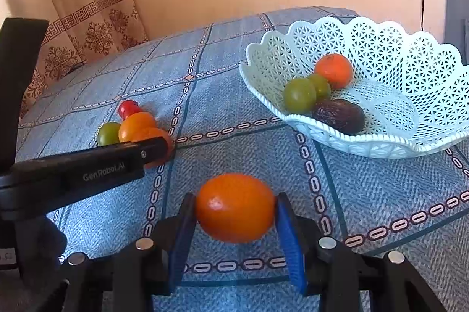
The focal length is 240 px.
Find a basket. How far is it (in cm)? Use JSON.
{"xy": [422, 101], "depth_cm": 17.1}
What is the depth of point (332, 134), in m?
0.106
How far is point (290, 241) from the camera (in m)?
0.087
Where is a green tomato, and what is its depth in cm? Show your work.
Position in the image: (298, 93)
Opposite edges: (283, 95), (316, 95)
Size in pixels = 316 - 283 = 33 px
Physical size ≈ 2.6 cm
Distance from the camera = focal length · physical size / size in pixels = 240 · 2.6 / 33 = 18.9 cm
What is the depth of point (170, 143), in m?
0.209
